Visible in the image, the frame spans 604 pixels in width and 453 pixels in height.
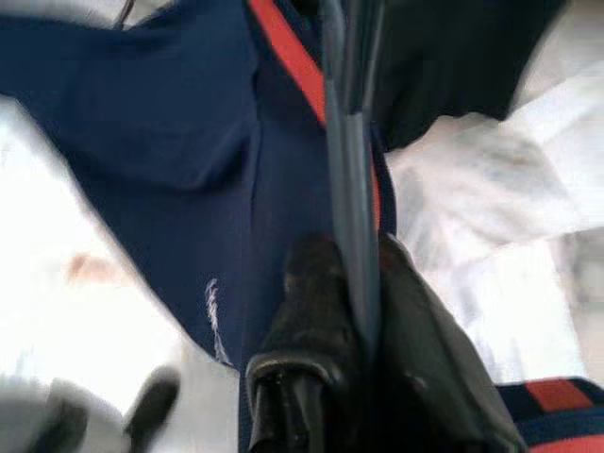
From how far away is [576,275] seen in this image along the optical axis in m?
0.809

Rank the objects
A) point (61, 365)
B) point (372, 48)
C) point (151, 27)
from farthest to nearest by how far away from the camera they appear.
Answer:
point (61, 365) > point (151, 27) > point (372, 48)

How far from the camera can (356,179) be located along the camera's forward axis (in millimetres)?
66

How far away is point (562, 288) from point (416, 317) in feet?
2.999

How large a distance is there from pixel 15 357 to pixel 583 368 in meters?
1.152

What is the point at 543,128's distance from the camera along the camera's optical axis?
975 millimetres

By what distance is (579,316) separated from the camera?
30.39 inches

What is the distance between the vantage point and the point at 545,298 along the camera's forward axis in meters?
0.791

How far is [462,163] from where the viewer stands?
37.20 inches

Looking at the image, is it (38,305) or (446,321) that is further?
(38,305)

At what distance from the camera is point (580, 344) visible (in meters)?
0.748

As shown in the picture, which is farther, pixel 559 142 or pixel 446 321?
pixel 559 142

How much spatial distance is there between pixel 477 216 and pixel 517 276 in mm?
155

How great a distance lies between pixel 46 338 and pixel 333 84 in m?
0.984

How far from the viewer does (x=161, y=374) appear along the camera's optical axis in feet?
2.501

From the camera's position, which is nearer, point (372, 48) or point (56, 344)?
point (372, 48)

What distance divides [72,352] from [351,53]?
945mm

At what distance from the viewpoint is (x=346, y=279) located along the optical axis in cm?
6.5

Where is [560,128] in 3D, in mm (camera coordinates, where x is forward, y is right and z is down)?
(972, 656, -238)

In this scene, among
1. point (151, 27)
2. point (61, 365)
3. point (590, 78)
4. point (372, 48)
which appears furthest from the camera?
point (590, 78)

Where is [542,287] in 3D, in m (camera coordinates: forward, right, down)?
(0.802, 0.504, 0.137)

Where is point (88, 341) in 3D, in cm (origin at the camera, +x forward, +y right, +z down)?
(81.4, -45.9, 25.5)
